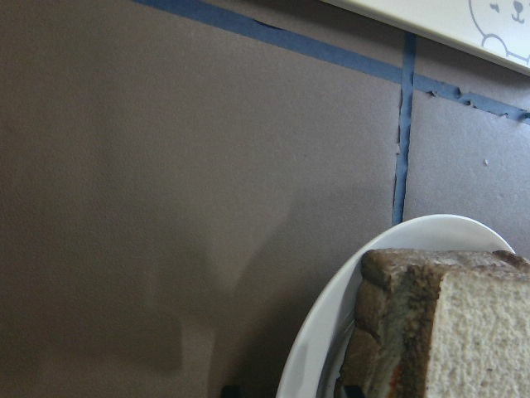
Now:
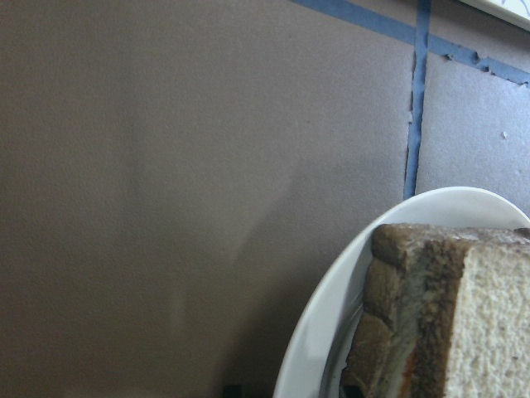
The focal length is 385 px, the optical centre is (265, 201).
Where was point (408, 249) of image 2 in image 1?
[393, 273]
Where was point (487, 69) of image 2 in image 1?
[469, 103]
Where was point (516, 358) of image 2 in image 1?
[490, 370]
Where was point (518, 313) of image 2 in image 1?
[492, 330]
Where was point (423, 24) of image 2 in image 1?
[409, 65]
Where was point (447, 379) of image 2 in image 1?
[427, 388]
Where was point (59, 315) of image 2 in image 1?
[85, 331]
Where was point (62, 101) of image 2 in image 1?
[91, 143]
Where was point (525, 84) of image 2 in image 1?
[505, 115]
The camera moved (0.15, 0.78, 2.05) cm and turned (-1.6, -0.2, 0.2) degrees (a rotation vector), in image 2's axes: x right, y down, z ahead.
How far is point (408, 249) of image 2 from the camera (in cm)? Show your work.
In image 1: (393, 273)
Lens distortion: small
Without the rotation = (393, 273) rotated by (1.6, 0.2, -0.2) degrees = (394, 262)
Disparity in x = 394 - 408 = -14 px
Pixels from centre = 394 - 265 = 129 px
Depth = (focal length · move right - pixels from centre · move ahead) / disparity = (385 · 0.15 - 129 · 2.05) / (-14) = (57.75 - 264.45) / (-14) = -206.7 / (-14) = 14.8 cm
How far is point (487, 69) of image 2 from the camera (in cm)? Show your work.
In image 1: (469, 103)
Lens distortion: small
Without the rotation = (469, 103) rotated by (1.6, 0.2, -0.2) degrees = (472, 91)
Disparity in y = 91 - 69 = 22 px
Pixels from centre = 91 - 201 = -110 px
Depth = (focal length · move down - pixels from centre · move ahead) / disparity = (385 · 0.78 - (-110) · 2.05) / 22 = (300.3 - (-225.5)) / 22 = 525.8 / 22 = 23.9 cm
